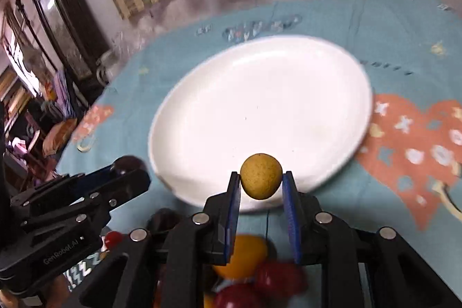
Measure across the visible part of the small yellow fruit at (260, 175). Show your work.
True size ≈ 2.7 cm
Edges: (253, 198), (267, 154)
Size in the image = √((267 - 253)² + (198 - 154)²) = 46 px
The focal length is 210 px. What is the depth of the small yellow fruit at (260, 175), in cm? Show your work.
Distance from the camera = focal length · true size / size in the image = 210 · 2.7 / 46 = 12.3 cm
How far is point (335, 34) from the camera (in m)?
0.31
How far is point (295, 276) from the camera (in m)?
0.12
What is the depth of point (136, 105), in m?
0.36
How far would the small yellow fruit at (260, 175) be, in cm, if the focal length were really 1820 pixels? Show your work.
Distance from the camera = focal length · true size / size in the image = 1820 · 2.7 / 46 = 106.8 cm
